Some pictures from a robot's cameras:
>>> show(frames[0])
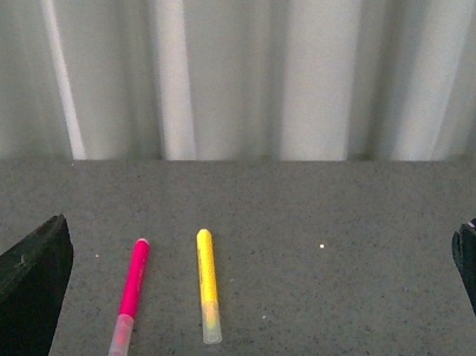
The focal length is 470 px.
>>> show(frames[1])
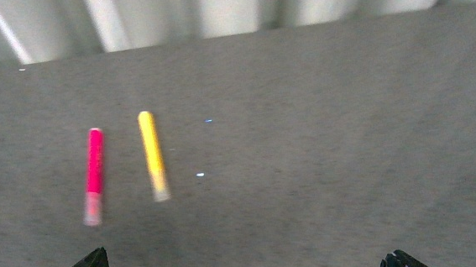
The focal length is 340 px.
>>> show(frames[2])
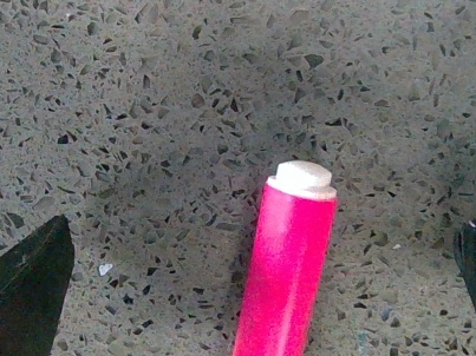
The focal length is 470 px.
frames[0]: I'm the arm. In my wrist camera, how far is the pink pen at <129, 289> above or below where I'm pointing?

Go 28.5 centimeters down.

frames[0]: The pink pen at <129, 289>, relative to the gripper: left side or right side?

Left!

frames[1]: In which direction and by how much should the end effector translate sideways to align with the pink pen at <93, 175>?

About 14.9 centimeters left.

